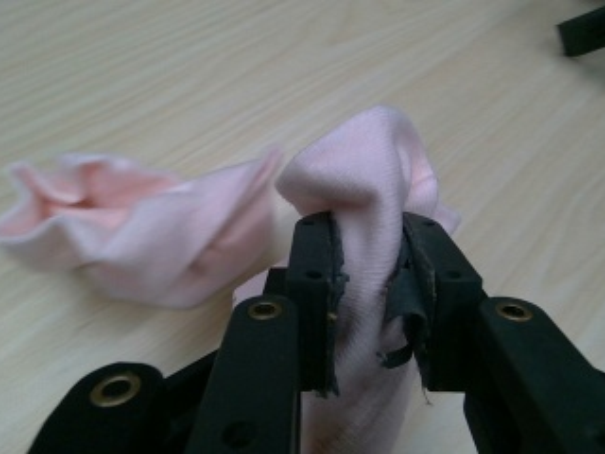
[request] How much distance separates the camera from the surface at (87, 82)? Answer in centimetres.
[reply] about 21.9 cm
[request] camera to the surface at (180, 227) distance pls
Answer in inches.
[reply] about 5.1 in
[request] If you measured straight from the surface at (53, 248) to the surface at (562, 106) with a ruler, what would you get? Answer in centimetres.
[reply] about 26.7 cm
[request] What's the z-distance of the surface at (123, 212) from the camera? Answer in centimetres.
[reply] about 14.5 cm
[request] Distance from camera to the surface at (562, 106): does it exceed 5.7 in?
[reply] yes
